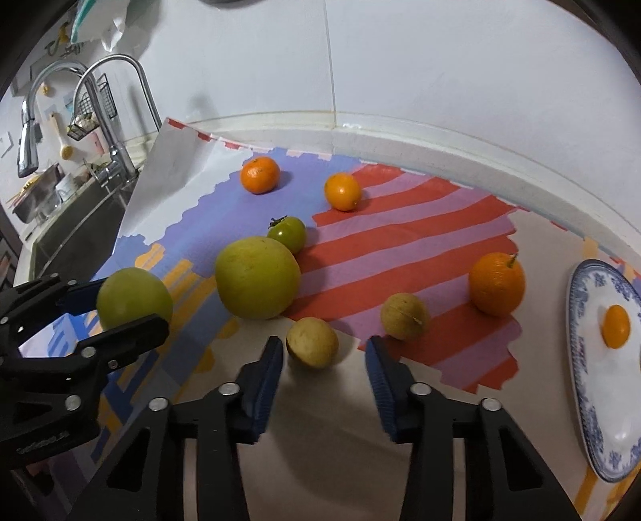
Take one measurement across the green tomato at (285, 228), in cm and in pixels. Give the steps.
Physical span ≈ 2.9 cm
Edges: (272, 220), (305, 242)
Span in pixels = √((305 - 272)² + (242 - 220)²) = 40 px
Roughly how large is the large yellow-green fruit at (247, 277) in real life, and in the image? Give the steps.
Physical span ≈ 4.6 cm
Edges: (215, 277), (299, 277)
Span in pixels = 299 - 215 = 84 px
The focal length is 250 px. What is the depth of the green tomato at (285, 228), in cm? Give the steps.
Distance from the camera = focal length × physical span / span in pixels = 250 × 2.9 / 40 = 18.1 cm
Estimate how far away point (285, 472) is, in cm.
9.3
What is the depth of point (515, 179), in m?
0.171
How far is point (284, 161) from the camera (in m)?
0.271
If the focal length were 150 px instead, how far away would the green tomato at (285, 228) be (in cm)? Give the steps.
Distance from the camera = focal length × physical span / span in pixels = 150 × 2.9 / 40 = 10.9 cm
